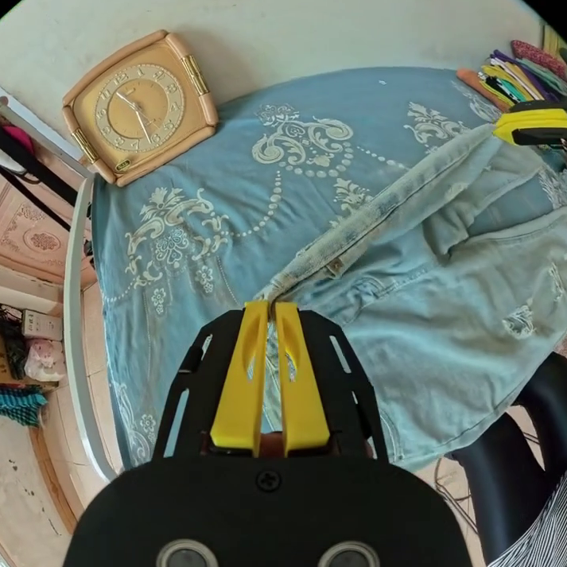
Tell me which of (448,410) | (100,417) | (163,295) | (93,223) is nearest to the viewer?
(448,410)

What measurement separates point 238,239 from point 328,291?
16.3cm

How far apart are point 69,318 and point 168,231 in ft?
0.781

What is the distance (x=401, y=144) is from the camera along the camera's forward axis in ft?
1.171

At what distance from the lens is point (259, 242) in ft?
1.102

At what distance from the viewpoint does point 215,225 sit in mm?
361

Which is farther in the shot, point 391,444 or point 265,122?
point 265,122

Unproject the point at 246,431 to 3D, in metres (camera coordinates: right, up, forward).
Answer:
(-0.011, -0.044, 0.057)

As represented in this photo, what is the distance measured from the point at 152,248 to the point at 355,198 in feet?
1.194

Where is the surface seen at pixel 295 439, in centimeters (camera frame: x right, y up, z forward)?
(0.4, -4.6, 5.6)

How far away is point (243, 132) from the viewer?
0.423 meters

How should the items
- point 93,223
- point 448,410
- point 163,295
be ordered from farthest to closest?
point 93,223 → point 163,295 → point 448,410

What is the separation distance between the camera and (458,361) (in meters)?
0.226

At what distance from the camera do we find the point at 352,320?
26.6 centimetres

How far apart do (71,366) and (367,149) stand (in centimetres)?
63.0

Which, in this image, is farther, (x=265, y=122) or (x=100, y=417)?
(x=100, y=417)

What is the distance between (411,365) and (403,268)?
12.2 centimetres

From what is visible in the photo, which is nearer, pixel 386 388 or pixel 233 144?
pixel 386 388

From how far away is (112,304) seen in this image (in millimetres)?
348

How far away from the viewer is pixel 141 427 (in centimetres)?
26.8

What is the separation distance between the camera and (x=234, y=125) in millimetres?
436

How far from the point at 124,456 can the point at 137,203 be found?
510 mm

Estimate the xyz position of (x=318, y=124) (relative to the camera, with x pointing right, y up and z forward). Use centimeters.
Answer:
(7.6, 32.9, 39.9)
